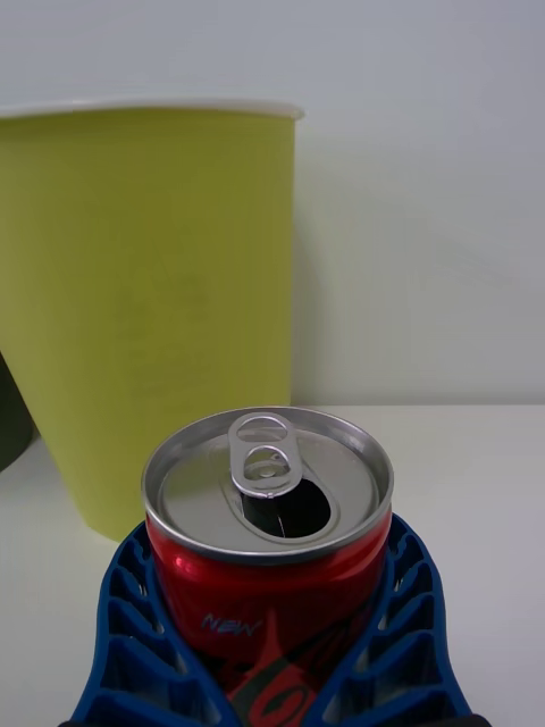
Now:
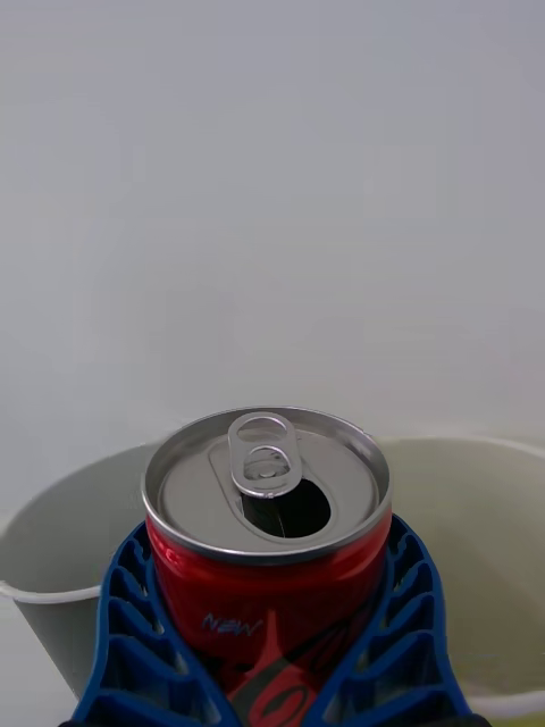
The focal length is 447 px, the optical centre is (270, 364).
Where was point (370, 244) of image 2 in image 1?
out of view
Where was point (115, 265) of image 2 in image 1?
out of view
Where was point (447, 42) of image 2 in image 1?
out of view
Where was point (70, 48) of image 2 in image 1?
out of view
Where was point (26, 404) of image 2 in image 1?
out of view
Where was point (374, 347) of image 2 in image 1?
[120, 40]
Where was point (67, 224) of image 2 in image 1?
out of view
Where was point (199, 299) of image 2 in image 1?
out of view
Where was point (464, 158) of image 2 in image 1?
out of view
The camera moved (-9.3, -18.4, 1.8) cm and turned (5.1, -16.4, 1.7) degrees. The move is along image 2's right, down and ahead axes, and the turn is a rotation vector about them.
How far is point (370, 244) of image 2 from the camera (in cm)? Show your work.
In image 1: out of view, so can't triangulate
Estimated depth ≈ 31.1 cm
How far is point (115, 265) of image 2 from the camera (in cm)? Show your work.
In image 1: out of view, so can't triangulate
Estimated depth ≈ 40.5 cm
